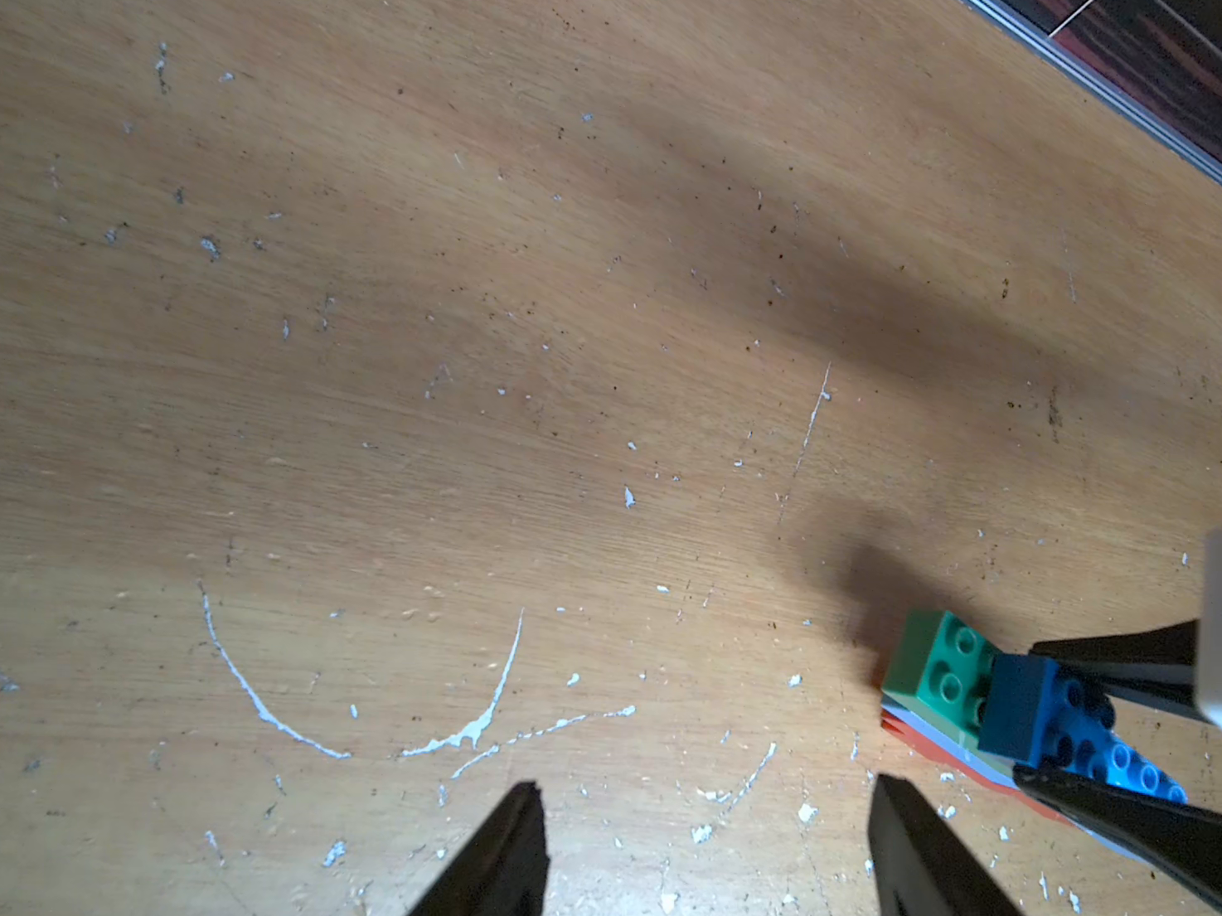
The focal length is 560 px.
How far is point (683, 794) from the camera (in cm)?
22.7
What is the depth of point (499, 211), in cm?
23.1
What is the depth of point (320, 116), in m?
0.21
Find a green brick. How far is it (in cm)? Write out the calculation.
Location: (938, 676)
Edge pixels: (927, 721), (964, 624)
Span in pixels = sqrt((964 - 927)**2 + (721 - 624)**2) = 104 px
Physical span ~ 3.6 cm
Distance = focal length * physical span / span in pixels = 560 * 3.6 / 104 = 19.4 cm
